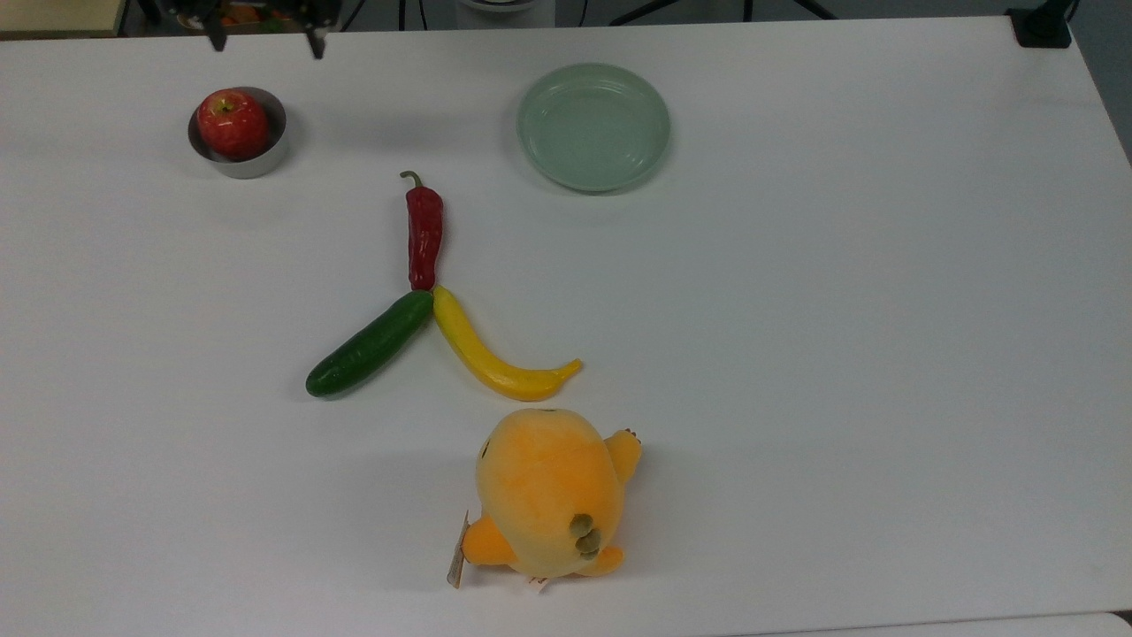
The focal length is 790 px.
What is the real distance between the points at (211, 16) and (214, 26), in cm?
1.0
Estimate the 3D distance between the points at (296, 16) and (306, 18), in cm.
0.8
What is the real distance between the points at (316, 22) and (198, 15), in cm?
10.2
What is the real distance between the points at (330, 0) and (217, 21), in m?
0.114
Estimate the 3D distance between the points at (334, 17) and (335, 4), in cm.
1.6
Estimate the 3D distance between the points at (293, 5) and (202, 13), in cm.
8.6
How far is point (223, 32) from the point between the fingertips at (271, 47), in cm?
4.4
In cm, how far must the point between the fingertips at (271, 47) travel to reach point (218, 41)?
4.5
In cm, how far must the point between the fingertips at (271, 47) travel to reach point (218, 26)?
4.6
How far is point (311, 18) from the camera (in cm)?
68.3
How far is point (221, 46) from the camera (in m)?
0.724
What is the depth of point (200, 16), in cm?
68.7
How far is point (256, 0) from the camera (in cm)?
66.8
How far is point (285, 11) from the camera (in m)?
0.669
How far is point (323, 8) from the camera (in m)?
0.668
